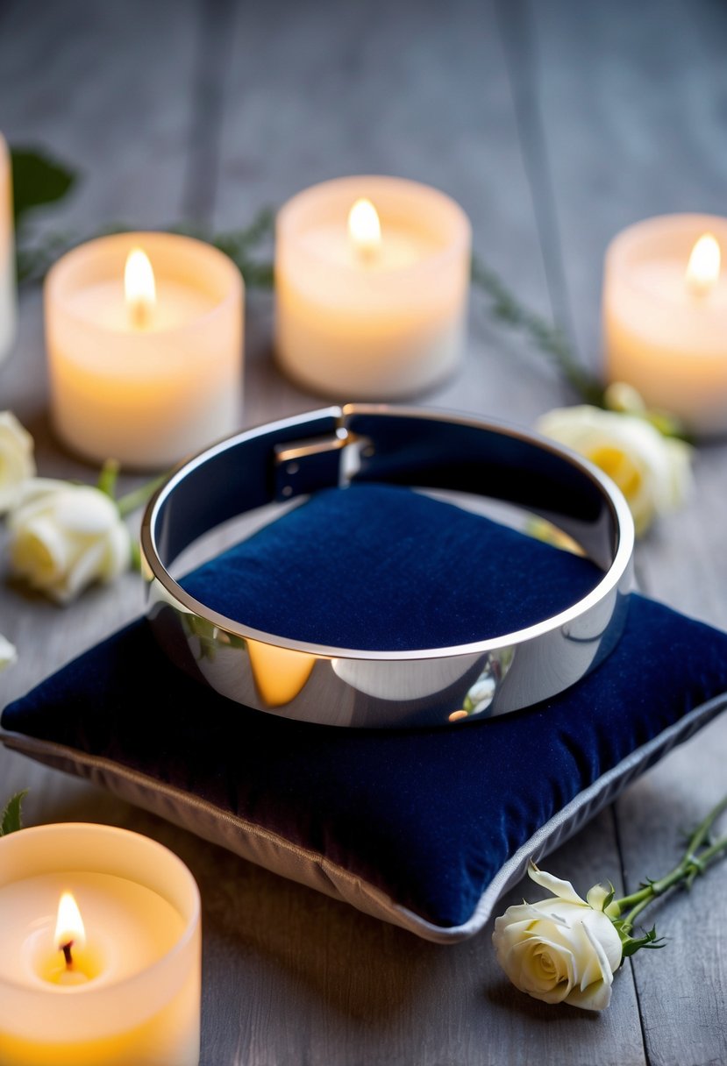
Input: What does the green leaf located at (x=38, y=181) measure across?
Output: 1.9 centimeters
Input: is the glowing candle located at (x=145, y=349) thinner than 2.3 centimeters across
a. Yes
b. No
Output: b
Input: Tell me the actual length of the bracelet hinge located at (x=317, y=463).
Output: 2.0 centimeters
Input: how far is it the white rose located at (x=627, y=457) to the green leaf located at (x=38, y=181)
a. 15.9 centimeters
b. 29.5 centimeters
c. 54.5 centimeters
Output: a
